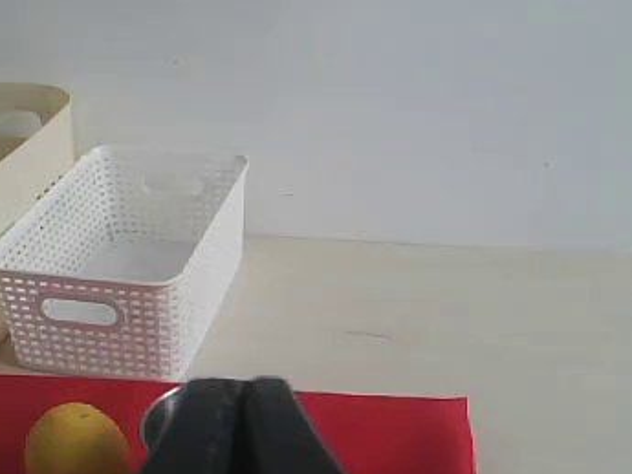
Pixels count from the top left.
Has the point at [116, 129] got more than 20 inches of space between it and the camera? yep
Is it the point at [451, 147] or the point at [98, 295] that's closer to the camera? the point at [98, 295]
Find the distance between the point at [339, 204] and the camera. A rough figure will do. 31 inches
